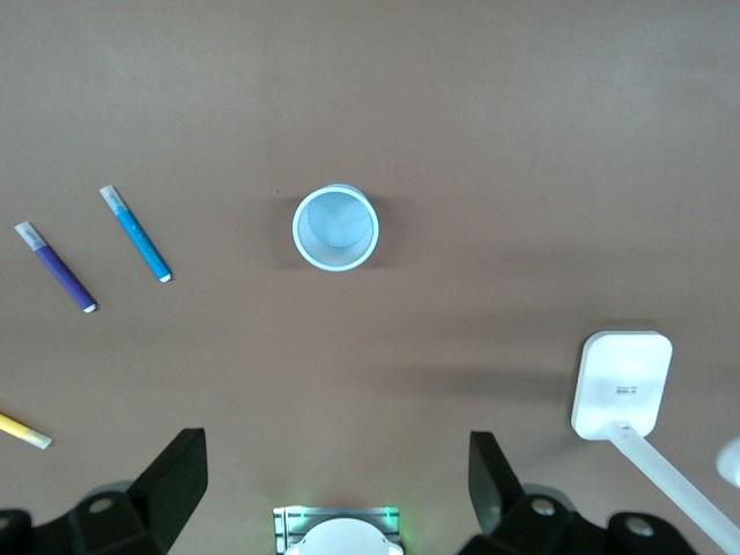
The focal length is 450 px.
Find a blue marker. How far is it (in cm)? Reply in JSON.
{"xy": [127, 220], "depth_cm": 55.0}
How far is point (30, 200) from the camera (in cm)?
54.5
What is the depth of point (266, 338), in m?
0.61
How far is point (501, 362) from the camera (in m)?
0.63
